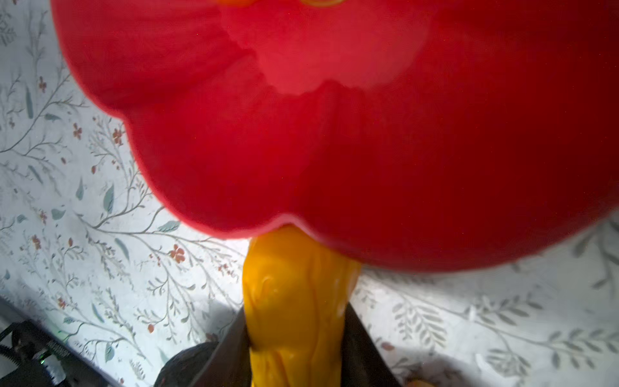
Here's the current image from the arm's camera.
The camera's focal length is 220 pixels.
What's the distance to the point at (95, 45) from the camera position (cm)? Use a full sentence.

In this image, the depth of the point at (95, 45) is roughly 10.0 cm.

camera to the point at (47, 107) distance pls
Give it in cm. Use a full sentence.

The image puts the point at (47, 107) at a depth of 21.2 cm.

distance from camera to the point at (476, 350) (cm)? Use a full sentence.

The point at (476, 350) sits 10.5 cm from the camera.

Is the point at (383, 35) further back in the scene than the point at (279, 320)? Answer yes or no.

Yes

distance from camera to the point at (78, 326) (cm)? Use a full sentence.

From where the picture was taken, the point at (78, 326) is about 26.4 cm away.

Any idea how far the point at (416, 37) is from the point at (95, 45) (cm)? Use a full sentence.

The distance separating the point at (416, 37) and the point at (95, 45) is roughly 14.3 cm.

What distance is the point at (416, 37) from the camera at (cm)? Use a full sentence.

In camera coordinates, the point at (416, 37) has a depth of 9.1 cm.

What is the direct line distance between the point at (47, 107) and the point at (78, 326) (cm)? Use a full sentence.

The Euclidean distance from the point at (47, 107) to the point at (78, 326) measures 23.9 cm.

